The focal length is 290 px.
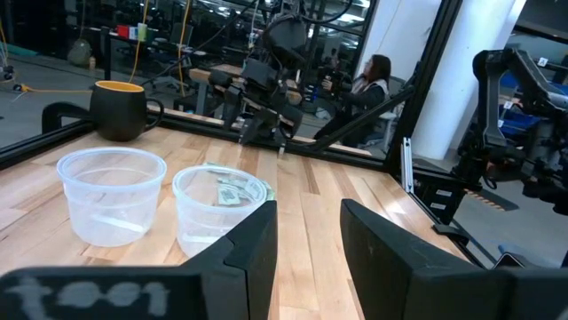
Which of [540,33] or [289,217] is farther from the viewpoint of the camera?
[540,33]

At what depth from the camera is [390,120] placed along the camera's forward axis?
83.0cm

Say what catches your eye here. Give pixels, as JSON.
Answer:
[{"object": "person", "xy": [377, 76]}]

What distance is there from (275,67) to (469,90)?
3.264 meters

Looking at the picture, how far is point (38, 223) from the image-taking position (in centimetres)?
31.8

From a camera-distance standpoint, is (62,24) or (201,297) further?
(62,24)

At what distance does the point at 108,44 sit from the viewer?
3.397 metres

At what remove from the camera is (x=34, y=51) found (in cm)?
400.1

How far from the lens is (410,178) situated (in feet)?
2.301

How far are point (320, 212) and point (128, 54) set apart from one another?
3.869 metres

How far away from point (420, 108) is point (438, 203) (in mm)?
263

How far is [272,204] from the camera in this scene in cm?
10.2

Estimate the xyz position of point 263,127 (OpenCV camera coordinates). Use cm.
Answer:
(-4.2, -6.5, 53.4)

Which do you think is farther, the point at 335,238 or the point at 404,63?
the point at 404,63

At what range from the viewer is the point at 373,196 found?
605mm

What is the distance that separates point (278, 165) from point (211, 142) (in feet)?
0.573

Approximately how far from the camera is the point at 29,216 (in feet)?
1.066

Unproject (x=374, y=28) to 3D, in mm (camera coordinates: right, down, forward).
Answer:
(943, -1415, 3027)
